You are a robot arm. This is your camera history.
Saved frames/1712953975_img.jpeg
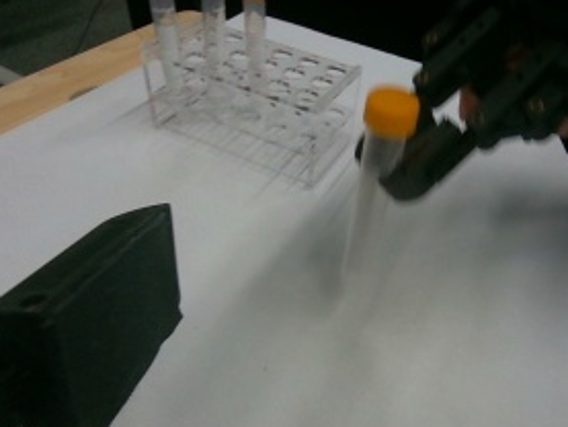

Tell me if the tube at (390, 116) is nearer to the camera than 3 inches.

no

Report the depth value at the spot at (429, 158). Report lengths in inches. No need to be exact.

Around 7 inches.

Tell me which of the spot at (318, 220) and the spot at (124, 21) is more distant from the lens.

The spot at (124, 21) sits farther back.

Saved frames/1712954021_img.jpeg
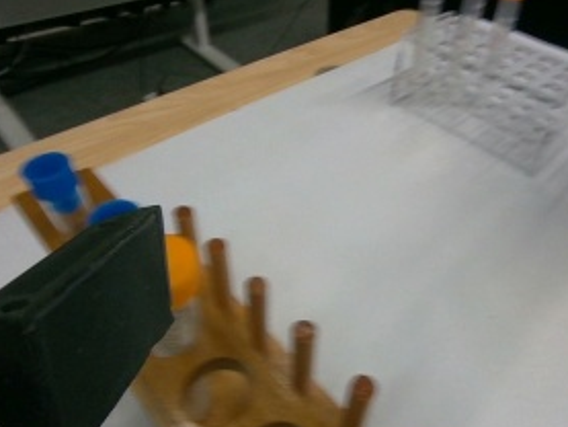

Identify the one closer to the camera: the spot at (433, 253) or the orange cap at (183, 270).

The orange cap at (183, 270) is nearer the lens.

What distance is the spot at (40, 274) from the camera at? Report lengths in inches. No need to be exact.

Close to 3 inches.

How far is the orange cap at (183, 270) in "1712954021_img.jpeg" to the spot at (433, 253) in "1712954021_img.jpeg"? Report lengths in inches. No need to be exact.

The distance is about 8 inches.

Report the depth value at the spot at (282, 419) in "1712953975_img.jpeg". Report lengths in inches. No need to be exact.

I'd estimate 9 inches.

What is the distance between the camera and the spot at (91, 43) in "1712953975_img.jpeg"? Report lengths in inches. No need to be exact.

73 inches.

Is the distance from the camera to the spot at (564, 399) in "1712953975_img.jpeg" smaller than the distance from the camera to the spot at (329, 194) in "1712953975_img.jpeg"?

yes

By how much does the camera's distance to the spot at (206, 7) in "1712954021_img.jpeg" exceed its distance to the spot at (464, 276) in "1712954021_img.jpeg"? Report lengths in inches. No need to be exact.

About 77 inches.

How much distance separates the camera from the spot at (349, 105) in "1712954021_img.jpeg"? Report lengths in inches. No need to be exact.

I'd say 17 inches.

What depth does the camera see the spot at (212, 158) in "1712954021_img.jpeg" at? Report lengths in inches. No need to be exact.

15 inches.

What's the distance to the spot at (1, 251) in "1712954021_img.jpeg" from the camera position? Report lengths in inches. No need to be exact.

12 inches.

